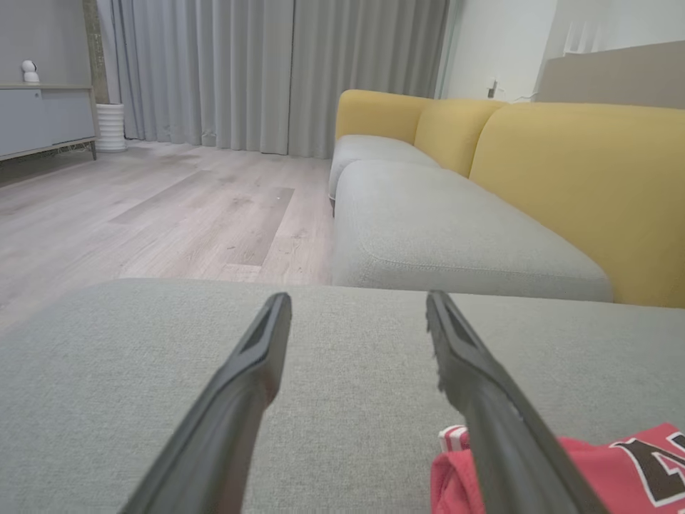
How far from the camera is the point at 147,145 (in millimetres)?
3399

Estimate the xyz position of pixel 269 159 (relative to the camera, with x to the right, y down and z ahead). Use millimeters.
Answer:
(-684, -912, 3335)

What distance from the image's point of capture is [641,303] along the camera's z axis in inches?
26.42

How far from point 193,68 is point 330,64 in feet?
4.25

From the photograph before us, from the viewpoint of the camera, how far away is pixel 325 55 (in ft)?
11.03

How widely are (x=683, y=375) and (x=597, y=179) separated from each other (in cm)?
65.0

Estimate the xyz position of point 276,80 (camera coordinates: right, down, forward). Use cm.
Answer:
(-63.4, -170.2, 343.3)

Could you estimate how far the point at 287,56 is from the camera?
11.001ft

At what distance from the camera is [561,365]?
1.068ft

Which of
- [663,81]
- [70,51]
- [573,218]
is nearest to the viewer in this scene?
[573,218]

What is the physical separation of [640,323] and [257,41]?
372.9cm

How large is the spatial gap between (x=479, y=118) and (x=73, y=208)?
1943mm

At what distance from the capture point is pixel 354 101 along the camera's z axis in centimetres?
274.5

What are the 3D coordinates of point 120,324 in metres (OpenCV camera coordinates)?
(-0.224, 0.068, 0.352)

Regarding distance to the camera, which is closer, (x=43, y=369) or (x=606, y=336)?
(x=43, y=369)

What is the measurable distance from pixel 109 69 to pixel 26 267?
9.517 feet

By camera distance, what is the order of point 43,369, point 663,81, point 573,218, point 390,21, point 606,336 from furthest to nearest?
point 390,21 > point 663,81 > point 573,218 > point 606,336 > point 43,369

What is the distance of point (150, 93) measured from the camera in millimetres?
3454

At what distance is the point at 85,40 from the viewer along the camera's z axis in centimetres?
272.1

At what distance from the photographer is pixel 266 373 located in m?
0.08

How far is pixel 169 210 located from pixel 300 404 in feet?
5.67

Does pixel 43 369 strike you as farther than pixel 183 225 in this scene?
No
